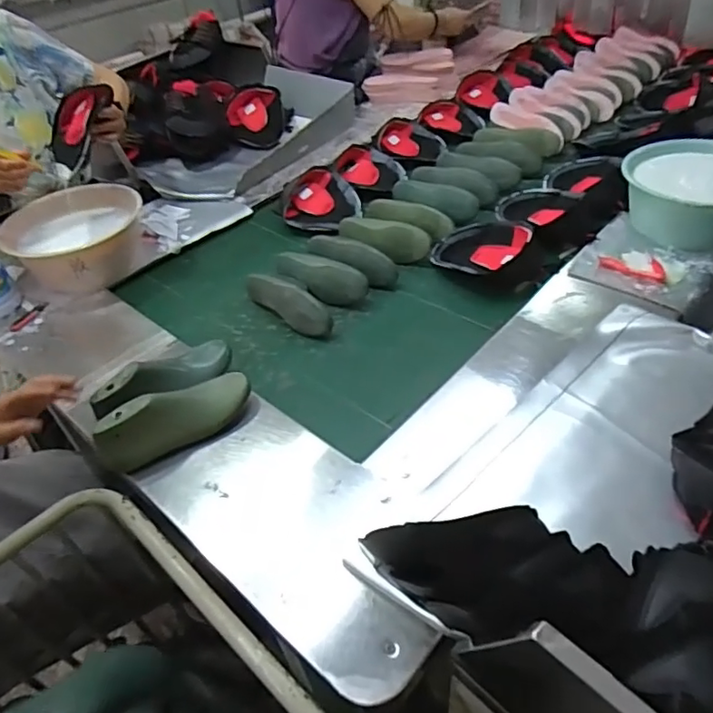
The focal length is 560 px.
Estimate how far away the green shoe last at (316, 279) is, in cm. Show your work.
Opposite edges: (276, 266), (368, 293)
Actual size ≈ 21.0 cm
Size in the image = √((368 - 276)² + (293 - 266)²) = 96 px
Distance = focal length · actual size / size in the image = 560 · 21.0 / 96 = 122.5 cm
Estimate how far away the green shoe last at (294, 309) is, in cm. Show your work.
Opposite edges: (248, 275), (330, 333)
Actual size ≈ 20.9 cm
Size in the image = √((330 - 248)² + (333 - 275)²) = 100 px
Distance = focal length · actual size / size in the image = 560 · 20.9 / 100 = 117.0 cm
